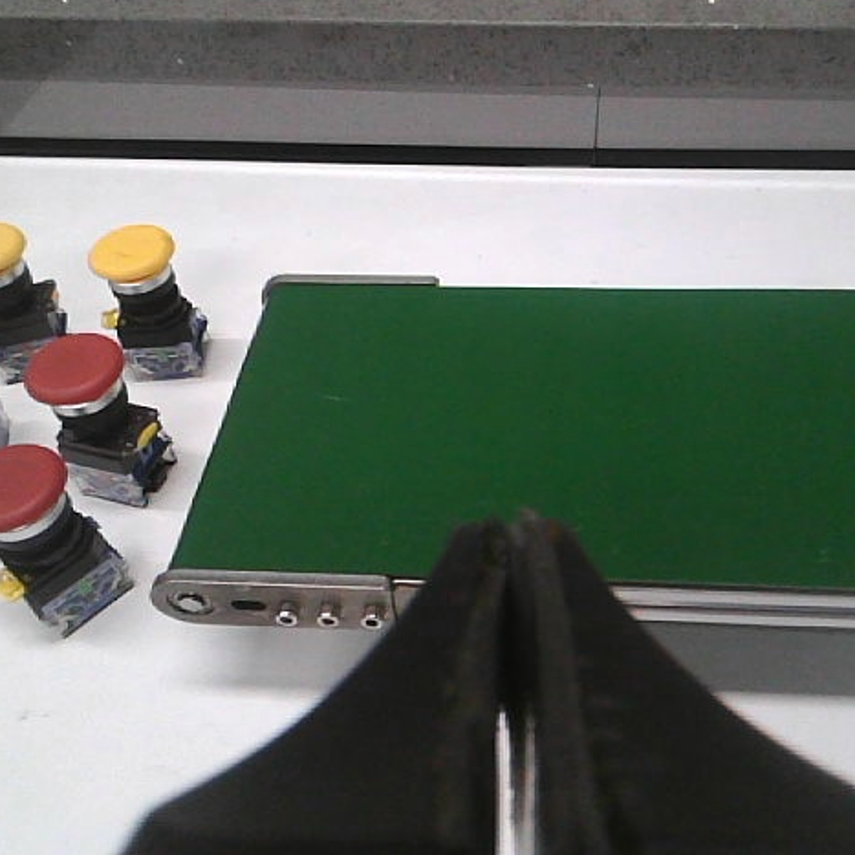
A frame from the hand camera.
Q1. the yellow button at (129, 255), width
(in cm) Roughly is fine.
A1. roughly 4 centimeters

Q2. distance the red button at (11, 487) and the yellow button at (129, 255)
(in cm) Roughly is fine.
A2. roughly 13 centimeters

